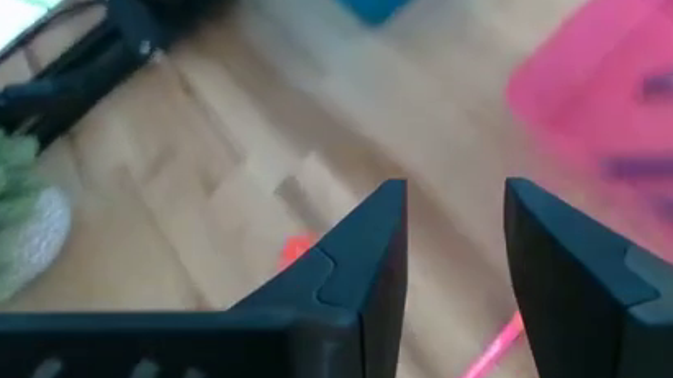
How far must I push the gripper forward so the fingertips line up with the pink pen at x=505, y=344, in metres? 0.160 metres in the pointing direction.
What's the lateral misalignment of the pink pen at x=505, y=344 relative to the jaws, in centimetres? Estimate: 4.6 centimetres right.
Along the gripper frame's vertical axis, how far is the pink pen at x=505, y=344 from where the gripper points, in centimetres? It's 19.4 centimetres down in the gripper's frame.
